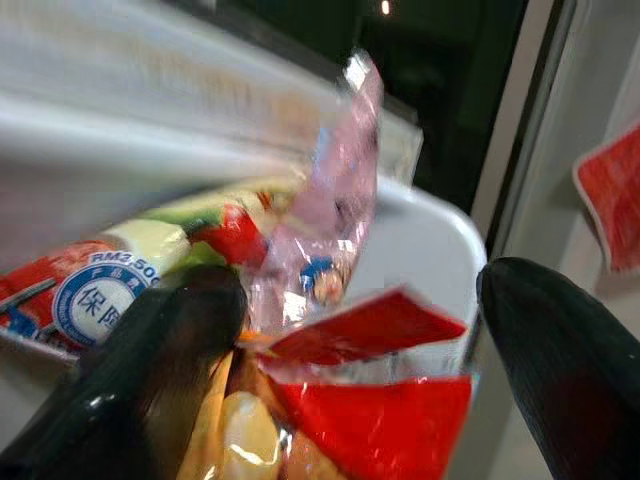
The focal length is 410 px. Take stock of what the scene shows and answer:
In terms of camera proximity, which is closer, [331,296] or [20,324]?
[20,324]

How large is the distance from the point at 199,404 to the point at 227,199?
51mm

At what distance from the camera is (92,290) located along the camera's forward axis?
0.279ft

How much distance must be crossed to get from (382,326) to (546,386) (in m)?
0.032

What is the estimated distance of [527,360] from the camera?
0.080 metres

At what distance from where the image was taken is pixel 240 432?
84mm

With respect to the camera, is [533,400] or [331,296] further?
[331,296]

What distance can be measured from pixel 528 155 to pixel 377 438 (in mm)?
947

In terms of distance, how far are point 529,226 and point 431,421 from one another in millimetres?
922

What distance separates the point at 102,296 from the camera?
8.5 centimetres

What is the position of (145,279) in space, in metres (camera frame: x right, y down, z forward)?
(-0.039, 0.009, 0.089)

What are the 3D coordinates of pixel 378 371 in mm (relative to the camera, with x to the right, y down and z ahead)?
(13, 31, 94)

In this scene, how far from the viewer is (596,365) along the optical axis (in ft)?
0.206

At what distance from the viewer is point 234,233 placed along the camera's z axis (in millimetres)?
107

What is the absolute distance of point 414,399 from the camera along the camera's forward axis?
0.086 m

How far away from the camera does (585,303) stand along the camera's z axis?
0.237ft

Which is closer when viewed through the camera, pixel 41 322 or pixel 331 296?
pixel 41 322

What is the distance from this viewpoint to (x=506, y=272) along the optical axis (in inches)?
3.54

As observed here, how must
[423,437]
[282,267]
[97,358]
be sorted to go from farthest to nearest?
1. [282,267]
2. [423,437]
3. [97,358]

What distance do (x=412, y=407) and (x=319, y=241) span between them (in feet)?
0.183

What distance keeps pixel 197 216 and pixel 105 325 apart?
3.3cm

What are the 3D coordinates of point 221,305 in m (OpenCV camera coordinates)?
(-0.022, 0.014, 0.086)

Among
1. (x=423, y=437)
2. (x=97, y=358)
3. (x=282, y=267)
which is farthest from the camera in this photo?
(x=282, y=267)
